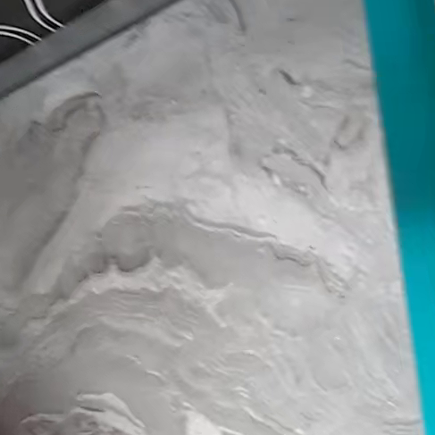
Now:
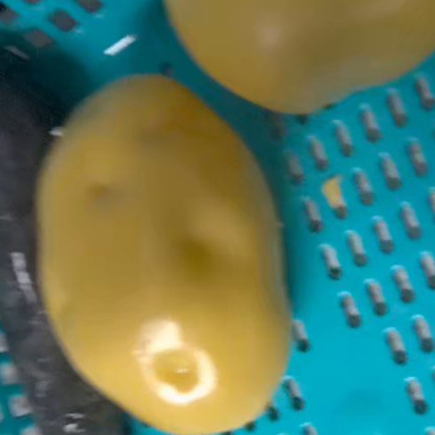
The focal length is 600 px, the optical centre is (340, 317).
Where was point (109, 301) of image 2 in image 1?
out of view
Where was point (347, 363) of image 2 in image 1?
out of view
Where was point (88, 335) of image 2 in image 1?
out of view
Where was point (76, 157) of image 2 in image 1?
out of view
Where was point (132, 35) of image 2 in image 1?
out of view
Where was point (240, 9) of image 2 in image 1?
out of view
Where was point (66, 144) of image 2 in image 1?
out of view
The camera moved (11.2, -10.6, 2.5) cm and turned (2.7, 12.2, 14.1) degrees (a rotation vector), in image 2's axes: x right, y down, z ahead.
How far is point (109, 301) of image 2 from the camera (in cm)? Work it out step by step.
In image 1: out of view, so can't triangulate
Estimated depth ≈ 14.9 cm
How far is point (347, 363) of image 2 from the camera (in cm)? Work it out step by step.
In image 1: out of view, so can't triangulate
Estimated depth ≈ 18.7 cm
